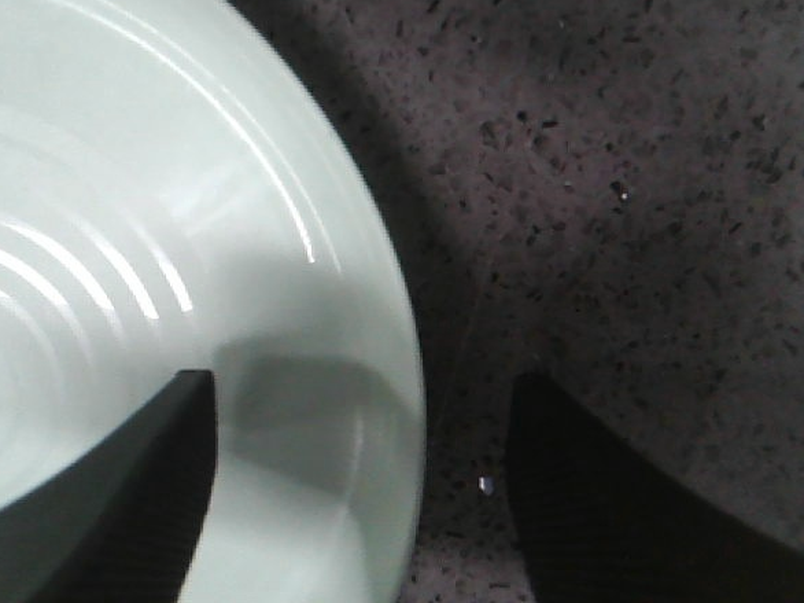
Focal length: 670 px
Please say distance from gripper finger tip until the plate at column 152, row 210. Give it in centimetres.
5.5 cm
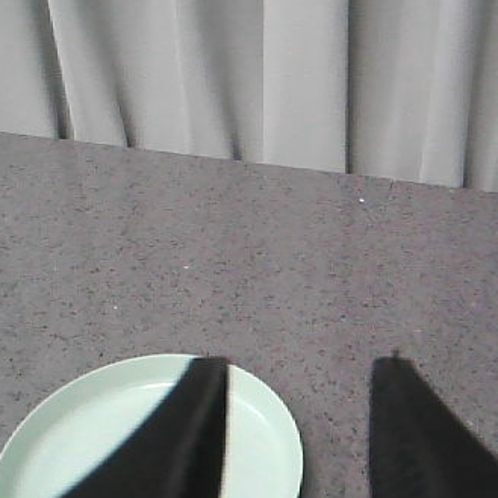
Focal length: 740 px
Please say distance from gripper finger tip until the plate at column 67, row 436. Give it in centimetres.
39.8 cm
